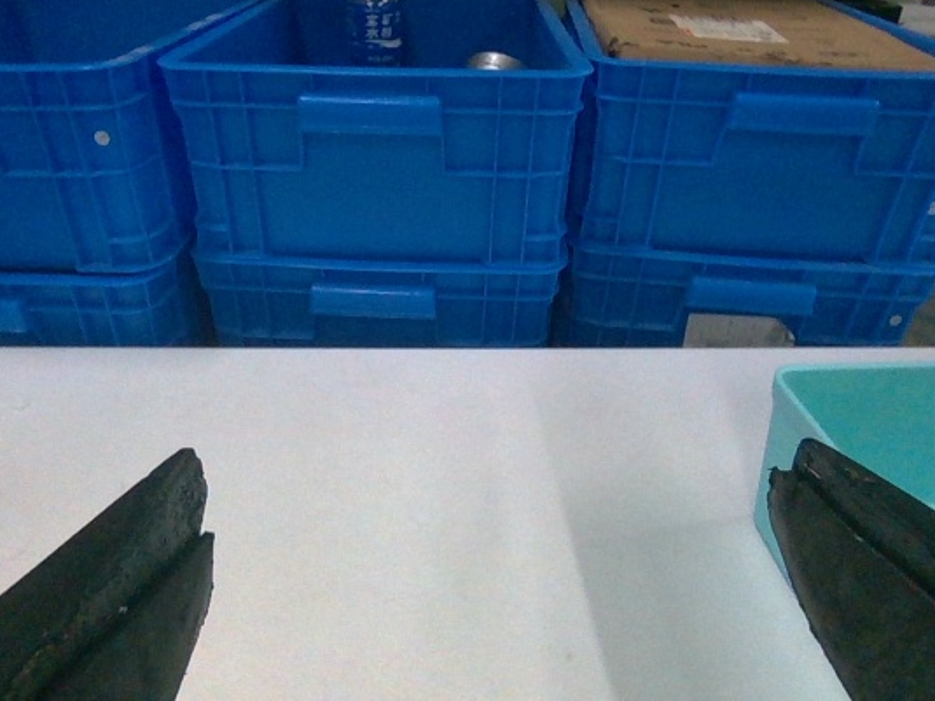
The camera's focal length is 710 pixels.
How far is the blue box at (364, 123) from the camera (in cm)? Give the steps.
Actual size ≈ 29.0 cm
Endpoints: (183, 119), (572, 128)
Apparent size = √((572 − 183)² + (128 − 119)²) = 389 px
Depth = focal length × actual size ÷ apparent size = 710 × 29.0 ÷ 389 = 52.9 cm
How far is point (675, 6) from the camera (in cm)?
78.8
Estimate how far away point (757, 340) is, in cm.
64.0
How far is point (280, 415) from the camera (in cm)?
49.8
